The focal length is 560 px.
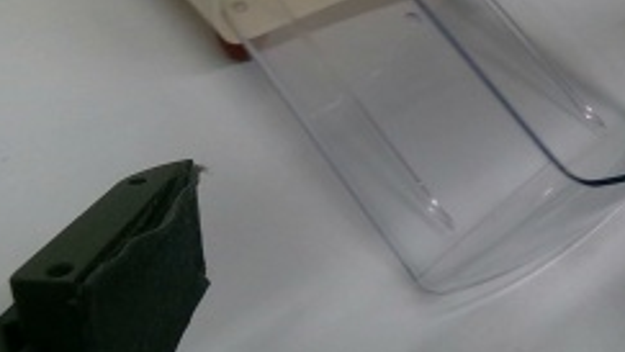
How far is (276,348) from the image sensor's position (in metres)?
0.125

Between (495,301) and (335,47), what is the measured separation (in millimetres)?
104

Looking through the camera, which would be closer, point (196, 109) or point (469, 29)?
point (196, 109)

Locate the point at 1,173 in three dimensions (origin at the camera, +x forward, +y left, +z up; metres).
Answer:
(0.149, 0.078, 0.001)

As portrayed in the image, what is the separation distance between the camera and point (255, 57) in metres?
0.187

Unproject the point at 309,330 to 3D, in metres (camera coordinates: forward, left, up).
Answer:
(0.128, 0.000, -0.035)

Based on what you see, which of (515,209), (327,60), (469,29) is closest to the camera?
(515,209)

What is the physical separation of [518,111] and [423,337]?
0.092m

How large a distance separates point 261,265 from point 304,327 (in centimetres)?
1.9

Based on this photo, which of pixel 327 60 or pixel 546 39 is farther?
pixel 546 39

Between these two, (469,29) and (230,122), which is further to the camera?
(469,29)

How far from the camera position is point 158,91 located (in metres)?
0.174

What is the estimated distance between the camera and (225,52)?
0.188 metres

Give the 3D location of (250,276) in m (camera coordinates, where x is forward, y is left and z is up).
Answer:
(0.136, 0.014, -0.024)

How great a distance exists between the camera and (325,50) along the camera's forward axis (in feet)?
0.635

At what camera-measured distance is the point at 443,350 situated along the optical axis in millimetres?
127

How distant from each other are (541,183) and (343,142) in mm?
61

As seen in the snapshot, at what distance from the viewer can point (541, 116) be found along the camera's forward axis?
0.183 m

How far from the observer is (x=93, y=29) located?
7.43 inches

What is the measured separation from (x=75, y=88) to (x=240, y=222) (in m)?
0.068

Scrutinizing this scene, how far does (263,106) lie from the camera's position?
17.4 centimetres

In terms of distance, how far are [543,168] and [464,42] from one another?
0.062 m

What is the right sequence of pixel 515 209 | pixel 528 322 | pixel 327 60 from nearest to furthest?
1. pixel 528 322
2. pixel 515 209
3. pixel 327 60
